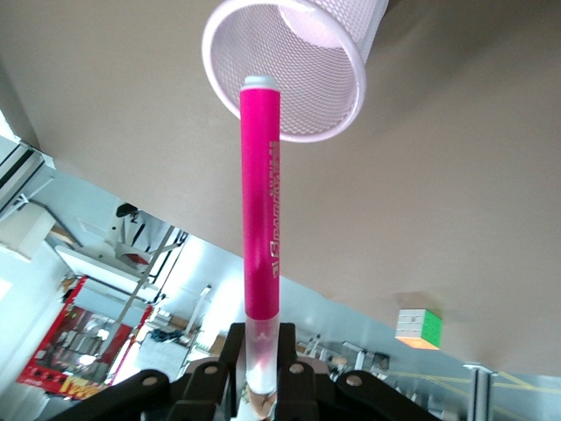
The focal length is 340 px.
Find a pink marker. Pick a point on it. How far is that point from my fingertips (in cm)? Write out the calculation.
Where the fingertips would meet: pixel (261, 342), depth ≈ 16.4 cm
Pink marker: pixel (259, 96), depth ≈ 11.3 cm
Ahead = object depth − fingertip depth = 11.3 − 16.4 = -5.1 cm
Right of the fingertips ≈ 0.3 cm
Down from the fingertips ≈ -10.2 cm
Straight-line distance = √(ahead² + right² + down²) = √((-5.1)² + 0.3² + (-10.2)²) = 11.4 cm
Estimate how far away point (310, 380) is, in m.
0.111
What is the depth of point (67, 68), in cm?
37.7
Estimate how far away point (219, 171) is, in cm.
46.6
